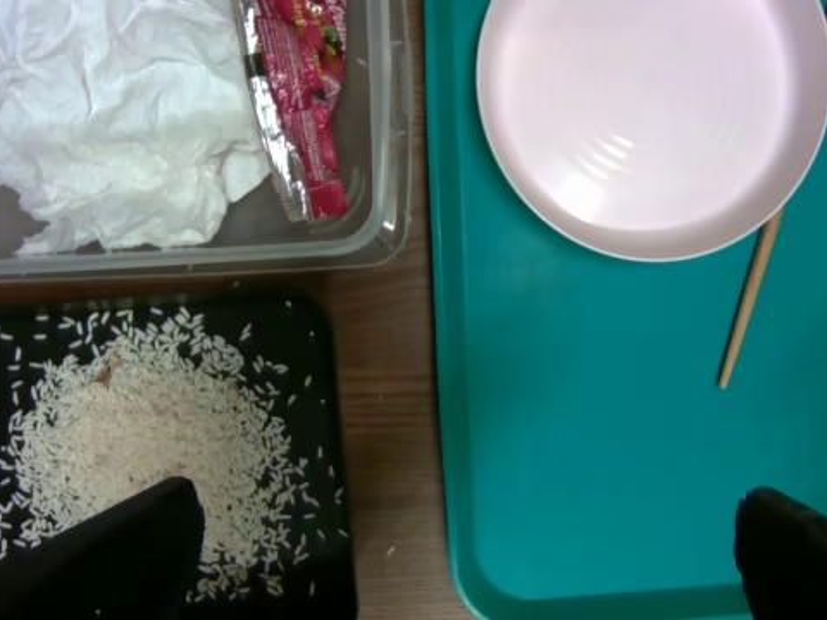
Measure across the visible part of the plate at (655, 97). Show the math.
True span: about 17.9 cm
Opposite edges: (486, 130), (824, 130)
Apparent span = 824 - 486 = 338 px
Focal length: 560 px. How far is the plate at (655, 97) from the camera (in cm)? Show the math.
Distance from the camera = focal length * true span / apparent span = 560 * 17.9 / 338 = 29.7 cm
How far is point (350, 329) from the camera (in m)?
0.31
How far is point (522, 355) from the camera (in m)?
0.31
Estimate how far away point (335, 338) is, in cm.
30.7
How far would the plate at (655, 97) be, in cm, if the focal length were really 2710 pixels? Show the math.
Distance from the camera = focal length * true span / apparent span = 2710 * 17.9 / 338 = 143.5 cm
